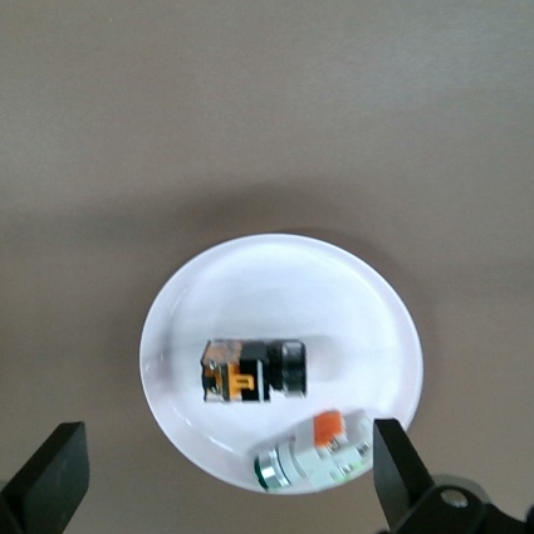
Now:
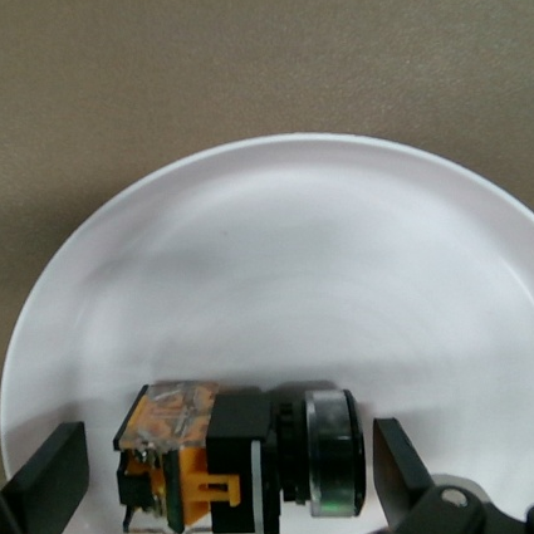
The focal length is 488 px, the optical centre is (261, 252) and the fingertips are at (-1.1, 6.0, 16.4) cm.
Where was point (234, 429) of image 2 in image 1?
[251, 356]
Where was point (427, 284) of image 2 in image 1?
[338, 297]
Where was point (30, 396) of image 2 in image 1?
[153, 344]
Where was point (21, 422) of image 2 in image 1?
[149, 356]
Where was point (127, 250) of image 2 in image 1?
[198, 277]
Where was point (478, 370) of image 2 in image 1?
[362, 338]
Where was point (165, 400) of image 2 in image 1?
[219, 346]
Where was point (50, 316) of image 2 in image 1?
[163, 306]
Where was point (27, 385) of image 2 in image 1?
[152, 338]
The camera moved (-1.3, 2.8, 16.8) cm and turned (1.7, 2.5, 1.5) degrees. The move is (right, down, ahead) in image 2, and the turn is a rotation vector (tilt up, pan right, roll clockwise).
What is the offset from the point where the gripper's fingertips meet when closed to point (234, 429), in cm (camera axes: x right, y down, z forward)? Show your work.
In image 1: (251, 356)
Lens distortion: too large to triangulate
Depth by eye ≈ 12.8 cm
Right of the camera = (x − centre x) × depth ÷ focal length = (234 − 261) × 12.8 ÷ 488 = -0.7 cm
Down from the camera = (y − centre y) × depth ÷ focal length = (429 − 252) × 12.8 ÷ 488 = 4.6 cm
From the fingertips = (right, down, depth) − fingertips = (-0.7, 4.6, 12.8) − (-1.1, 6.0, 16.4) = (0.4, -1.4, -3.6) cm
Is that point where the fingertips would close? maybe
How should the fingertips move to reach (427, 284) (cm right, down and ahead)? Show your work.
In image 1: (338, 297)
Lens distortion: small
Without the rotation = (338, 297) rotated by (-1.7, -2.5, -1.5) degrees = (318, 310)
Parallax in x = 318 − 427 = -109 px
Pixels from centre = 318 − 261 = 57 px
Depth = (focal length × move right − pixels from centre × move ahead) ÷ parallax = (488 × (-1.3) − 57 × 16.8) ÷ (-109) = (-634.4 − 957.6) ÷ (-109) = -1592 ÷ (-109) = 14.6 cm
Right of the camera = (x − centre x) × depth ÷ focal length = (427 − 261) × 14.6 ÷ 488 = 5.0 cm
Down from the camera = (y − centre y) × depth ÷ focal length = (284 − 252) × 14.6 ÷ 488 = 1.0 cm
From the fingertips = (right, down, depth) − fingertips = (5.0, 1.0, 14.6) − (-1.1, 6.0, 16.4) = (6.1, -5.0, -1.8) cm
Is that point where the fingertips would close? no
